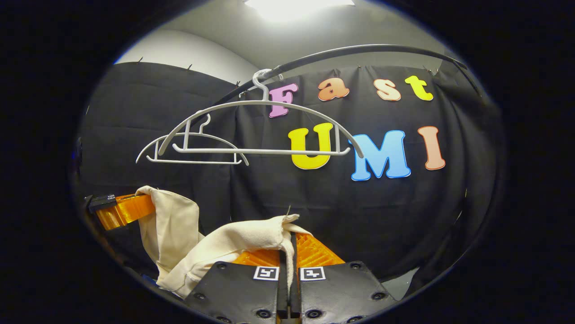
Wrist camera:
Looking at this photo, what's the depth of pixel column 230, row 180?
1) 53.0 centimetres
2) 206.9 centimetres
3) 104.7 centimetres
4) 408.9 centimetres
3)
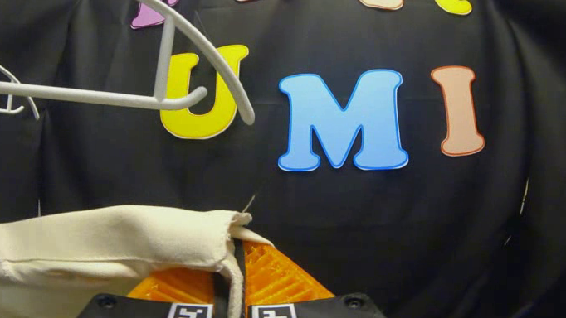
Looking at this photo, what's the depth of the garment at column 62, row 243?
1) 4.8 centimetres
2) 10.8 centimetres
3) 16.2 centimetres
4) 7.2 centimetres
2)
